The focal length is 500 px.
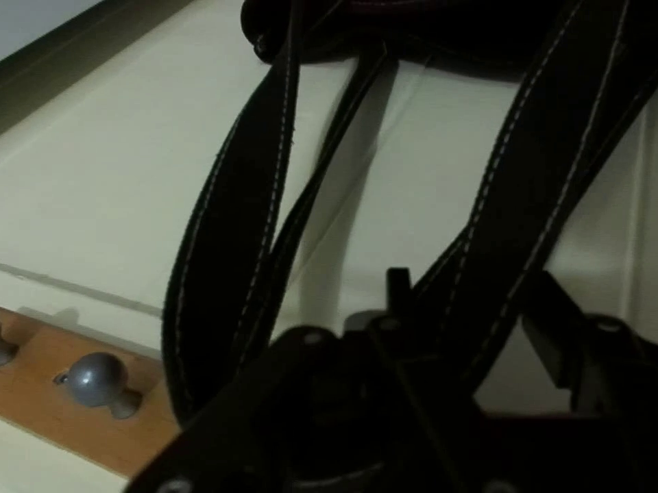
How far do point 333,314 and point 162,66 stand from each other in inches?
14.92

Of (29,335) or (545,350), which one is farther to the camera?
(29,335)

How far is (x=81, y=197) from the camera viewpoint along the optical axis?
0.394m

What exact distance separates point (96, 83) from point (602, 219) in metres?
0.492

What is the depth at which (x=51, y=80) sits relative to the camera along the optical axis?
56.6cm

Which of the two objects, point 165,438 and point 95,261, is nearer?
point 165,438

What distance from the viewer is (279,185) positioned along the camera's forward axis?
19.4 cm

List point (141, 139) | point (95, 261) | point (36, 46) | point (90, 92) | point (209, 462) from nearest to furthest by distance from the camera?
point (209, 462)
point (95, 261)
point (141, 139)
point (90, 92)
point (36, 46)

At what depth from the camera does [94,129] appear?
1.524 feet

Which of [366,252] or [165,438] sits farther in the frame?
[366,252]

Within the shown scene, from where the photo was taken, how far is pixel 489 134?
324 mm

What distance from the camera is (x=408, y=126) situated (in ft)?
1.154

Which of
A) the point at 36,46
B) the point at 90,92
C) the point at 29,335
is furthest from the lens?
the point at 36,46

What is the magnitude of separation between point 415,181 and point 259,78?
0.208 meters

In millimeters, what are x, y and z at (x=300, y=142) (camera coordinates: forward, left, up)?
(363, 20, 75)

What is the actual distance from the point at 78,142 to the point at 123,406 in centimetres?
32.9

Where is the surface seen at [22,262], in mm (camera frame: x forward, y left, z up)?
(356, 204, -11)

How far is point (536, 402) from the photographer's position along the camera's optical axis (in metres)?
0.204

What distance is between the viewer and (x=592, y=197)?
0.890 feet

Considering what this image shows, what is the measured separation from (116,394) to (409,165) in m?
0.215

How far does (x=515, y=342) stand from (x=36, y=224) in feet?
1.117

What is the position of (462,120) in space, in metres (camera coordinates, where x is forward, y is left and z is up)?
(0.341, -0.092, 0.087)

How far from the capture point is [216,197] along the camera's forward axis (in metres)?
0.189
